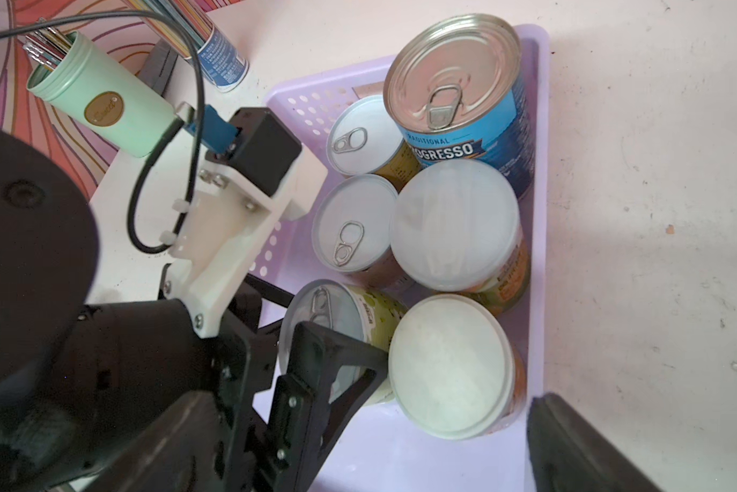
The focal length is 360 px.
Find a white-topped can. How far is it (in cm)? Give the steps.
Position in the image: (453, 369)
Edges: (397, 402), (507, 337)
Span in pixels = sqrt((507 - 397)**2 + (402 - 337)**2) = 128 px
True span ~ 6.7 cm
Distance from the camera = focal length * true span / span in pixels = 360 * 6.7 / 128 = 18.8 cm
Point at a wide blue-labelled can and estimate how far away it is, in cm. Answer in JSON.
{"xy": [458, 71], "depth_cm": 22.6}
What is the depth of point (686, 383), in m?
0.202
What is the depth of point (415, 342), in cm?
20.3
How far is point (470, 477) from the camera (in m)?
0.226
